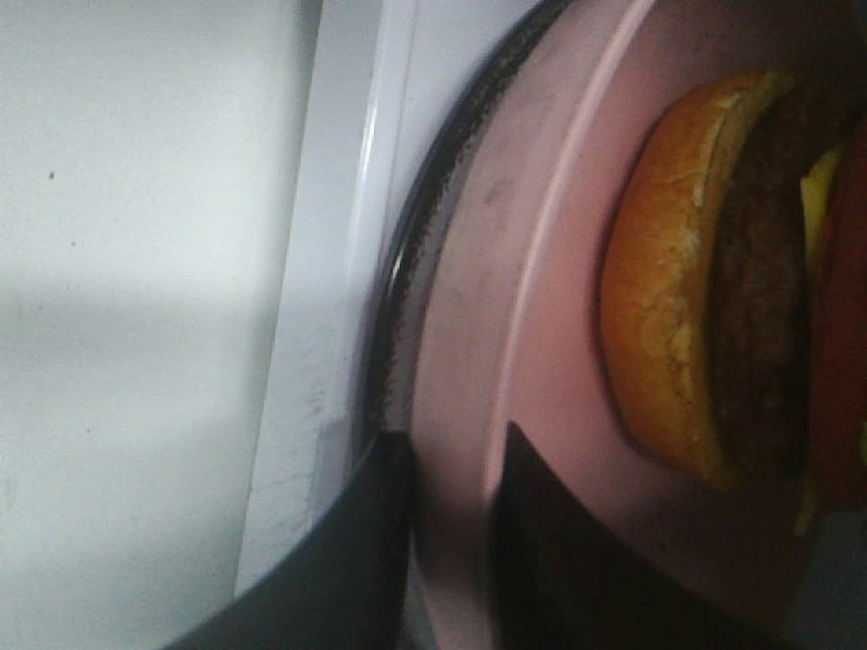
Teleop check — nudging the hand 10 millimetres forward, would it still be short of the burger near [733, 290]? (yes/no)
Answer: Yes
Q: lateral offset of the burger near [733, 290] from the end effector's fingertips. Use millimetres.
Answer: Right: 65 millimetres
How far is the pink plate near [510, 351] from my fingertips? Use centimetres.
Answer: 3.7 centimetres
